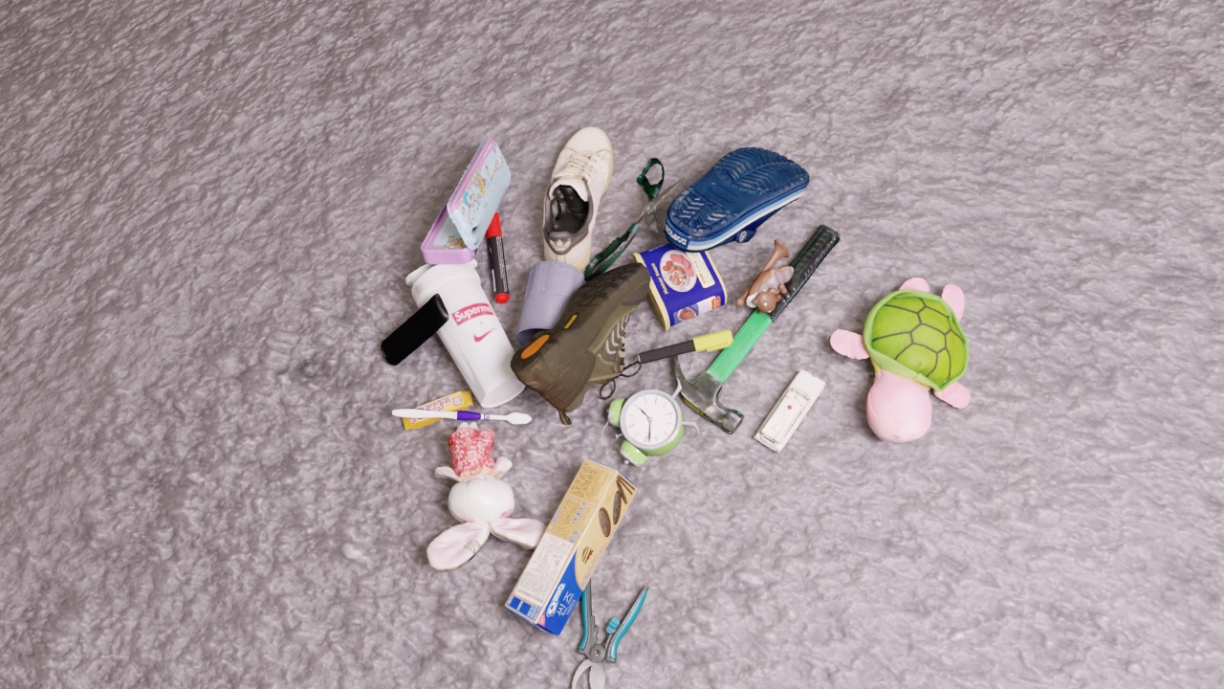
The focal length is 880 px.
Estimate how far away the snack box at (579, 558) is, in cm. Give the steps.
Opposite edges: (613, 469), (531, 622)
Actual size parallel to the image plane: about 21.2 cm
Size in the image = sqrt((613 - 531)^2 + (622 - 469)^2) = 174 px
Depth = focal length * actual size / size in the image = 880 * 21.2 / 174 = 107.2 cm
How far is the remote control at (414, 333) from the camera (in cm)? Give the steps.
Opposite edges: (384, 359), (444, 305)
Actual size parallel to the image plane: about 10.9 cm
Size in the image = sqrt((444 - 384)^2 + (359 - 305)^2) = 81 px
Depth = focal length * actual size / size in the image = 880 * 10.9 / 81 = 118.4 cm
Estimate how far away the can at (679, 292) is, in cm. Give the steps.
Opposite edges: (666, 244), (698, 316)
Actual size parallel to the image plane: about 10.8 cm
Size in the image = sqrt((698 - 666)^2 + (316 - 244)^2) = 79 px
Depth = focal length * actual size / size in the image = 880 * 10.8 / 79 = 120.3 cm
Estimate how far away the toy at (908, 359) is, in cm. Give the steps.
Opposite edges: (905, 280), (905, 442)
Actual size parallel to the image plane: about 20.3 cm
Size in the image = 442 - 280 = 162 px
Depth = focal length * actual size / size in the image = 880 * 20.3 / 162 = 110.3 cm
